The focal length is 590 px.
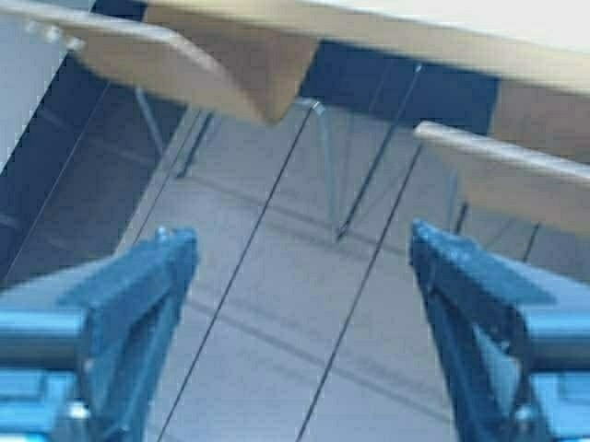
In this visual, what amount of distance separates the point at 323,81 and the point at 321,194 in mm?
261

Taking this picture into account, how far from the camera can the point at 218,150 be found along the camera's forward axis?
53.28 inches

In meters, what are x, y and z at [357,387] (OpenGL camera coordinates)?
(0.070, -0.356, -1.169)

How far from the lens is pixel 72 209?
1.409 meters

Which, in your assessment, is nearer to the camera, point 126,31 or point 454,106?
point 126,31

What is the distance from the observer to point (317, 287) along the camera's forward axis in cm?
122.4

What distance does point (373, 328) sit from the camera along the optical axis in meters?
1.184

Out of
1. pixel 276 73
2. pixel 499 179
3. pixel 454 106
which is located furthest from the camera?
pixel 454 106

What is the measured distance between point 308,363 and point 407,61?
0.681 metres

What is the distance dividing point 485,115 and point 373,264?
381 mm

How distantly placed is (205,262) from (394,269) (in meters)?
0.423

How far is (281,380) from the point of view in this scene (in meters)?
1.201

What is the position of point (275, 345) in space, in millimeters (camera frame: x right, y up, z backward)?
(-94, -286, -1218)

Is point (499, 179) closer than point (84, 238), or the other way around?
point (499, 179)

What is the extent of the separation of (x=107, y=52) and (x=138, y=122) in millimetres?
737

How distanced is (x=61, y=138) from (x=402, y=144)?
0.821 m

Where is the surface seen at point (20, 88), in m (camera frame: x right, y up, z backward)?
(-0.652, 0.255, -1.290)

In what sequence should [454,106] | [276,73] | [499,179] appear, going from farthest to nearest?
[454,106] > [276,73] > [499,179]

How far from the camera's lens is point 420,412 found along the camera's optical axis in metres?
1.129

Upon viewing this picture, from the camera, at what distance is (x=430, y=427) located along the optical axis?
1.120m

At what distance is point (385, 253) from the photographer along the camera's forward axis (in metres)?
1.208

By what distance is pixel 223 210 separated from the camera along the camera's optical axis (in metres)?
1.314

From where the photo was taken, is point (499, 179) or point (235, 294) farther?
point (235, 294)
